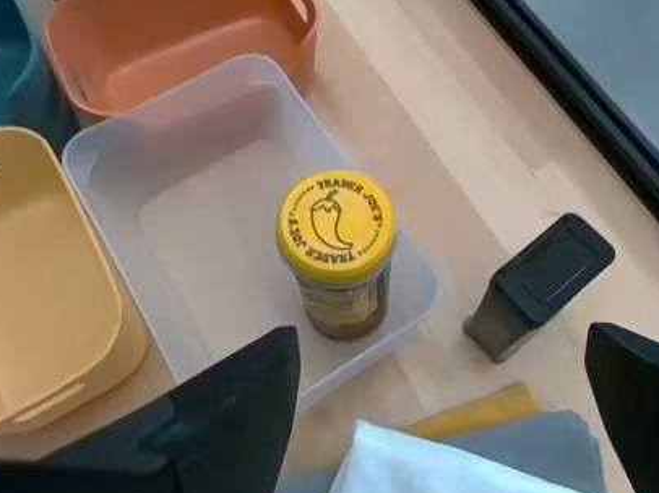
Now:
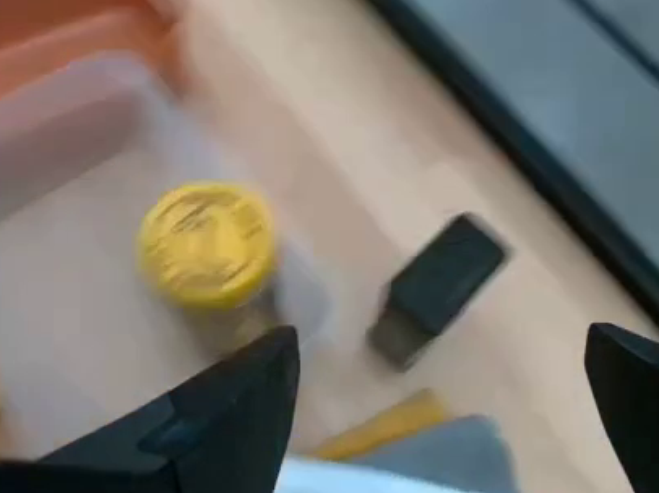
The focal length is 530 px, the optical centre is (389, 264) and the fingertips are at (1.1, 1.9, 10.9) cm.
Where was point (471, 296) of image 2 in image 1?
[573, 294]
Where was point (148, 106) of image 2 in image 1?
[282, 100]
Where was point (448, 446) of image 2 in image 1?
[535, 437]
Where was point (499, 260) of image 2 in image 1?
[600, 262]
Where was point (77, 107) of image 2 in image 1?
[223, 101]
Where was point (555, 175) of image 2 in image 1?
out of view
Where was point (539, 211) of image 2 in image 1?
[641, 218]
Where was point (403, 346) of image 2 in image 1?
[501, 337]
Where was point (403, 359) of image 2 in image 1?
[500, 350]
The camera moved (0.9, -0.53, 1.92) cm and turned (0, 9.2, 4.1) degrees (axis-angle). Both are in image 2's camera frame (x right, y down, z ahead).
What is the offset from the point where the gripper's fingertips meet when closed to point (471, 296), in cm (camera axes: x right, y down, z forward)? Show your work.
Same point in image 1: (573, 294)
Lens distortion: small
Corrected for the turn = (573, 294) rotated by (0, -9.2, -4.1) degrees = (484, 283)
Parallax in x = 484 - 471 = 13 px
Pixels from centre = 484 - 389 = 95 px
Depth = (focal length * move right - pixels from centre * move ahead) / parallax = (530 * 0.9 - 95 * 1.92) / 13 = (477 - 182.4) / 13 = 294.6 / 13 = 22.7 cm
Right of the camera = (x - centre x) * depth / focal length = (471 - 389) * 22.7 / 530 = 3.5 cm
Down from the camera = (y - centre y) * depth / focal length = (296 - 264) * 22.7 / 530 = 1.4 cm
From the fingertips = (right, down, depth) - fingertips = (3.5, 1.4, 22.7) - (1.1, 1.9, 10.9) = (2.4, -0.5, 11.8) cm
If I closed now, would that point be between the fingertips? no
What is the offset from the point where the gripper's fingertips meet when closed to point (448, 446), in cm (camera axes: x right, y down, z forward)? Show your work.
Same point in image 1: (535, 437)
Lens distortion: small
Corrected for the turn = (535, 437) rotated by (0, -9.2, -4.1) degrees = (458, 424)
Parallax in y = 424 - 446 = -22 px
Pixels from centre = 424 - 264 = 160 px
Depth = (focal length * move down - pixels from centre * move ahead) / parallax = (530 * (-0.53) - 160 * 1.92) / (-22) = (-280.9 - 307.2) / (-22) = -588.1 / (-22) = 26.7 cm
Right of the camera = (x - centre x) * depth / focal length = (448 - 389) * 26.7 / 530 = 3.0 cm
Down from the camera = (y - centre y) * depth / focal length = (446 - 264) * 26.7 / 530 = 9.2 cm
From the fingertips = (right, down, depth) - fingertips = (3.0, 9.2, 26.7) - (1.1, 1.9, 10.9) = (1.9, 7.3, 15.8) cm
If I closed now, would that point be between the fingertips? no
